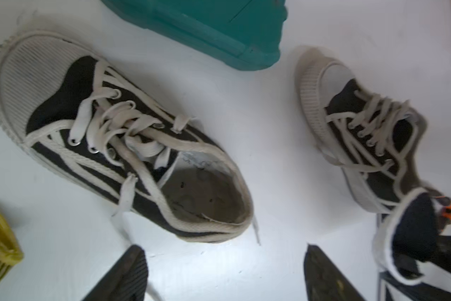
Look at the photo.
Is the shoe located at <69, 109> within a radius of 0.08 m around the gripper fingertips? Reply YES or NO.

NO

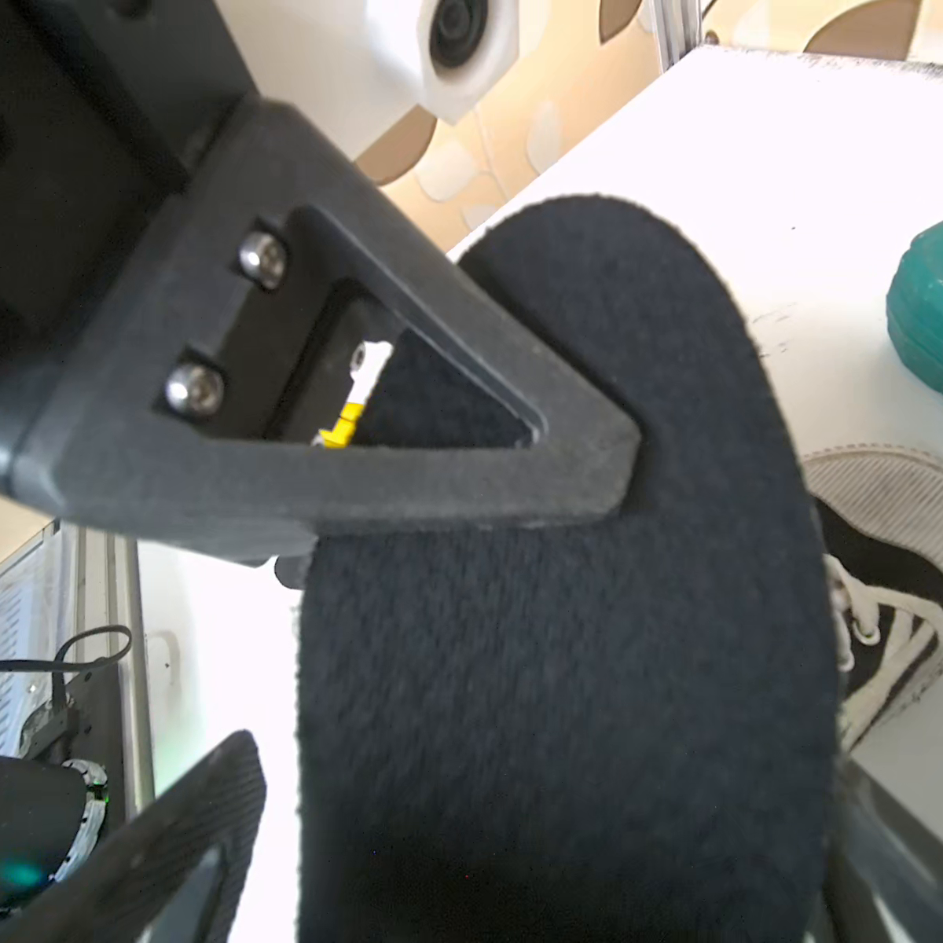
Is the shoe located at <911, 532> within a radius of 0.3 m around the gripper fingertips? Reply YES or NO.

YES

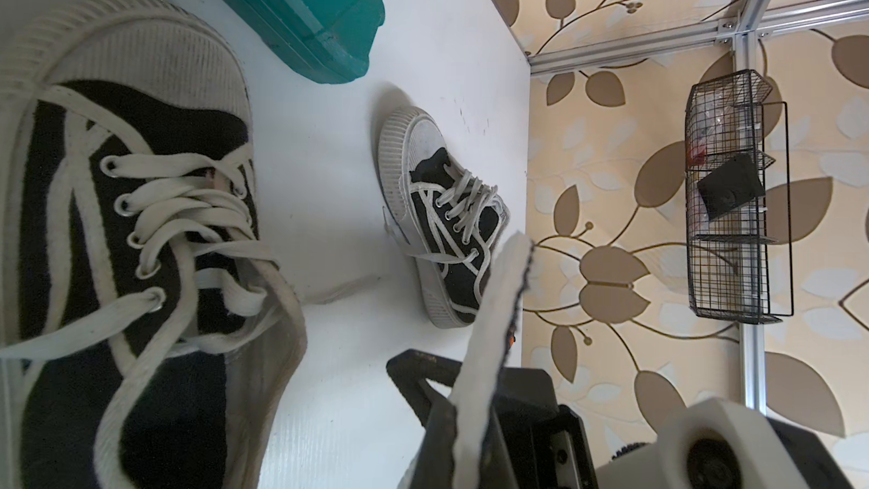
Is the shoe located at <448, 212> within a radius of 0.7 m around the gripper fingertips? Reply YES or NO.

YES

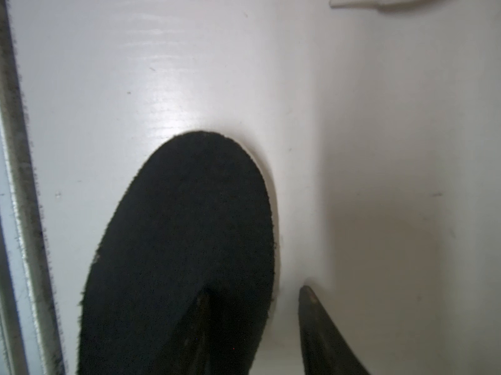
Is the black foam insole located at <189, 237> within a radius of 0.02 m around the gripper fingertips? Reply YES or NO.

NO

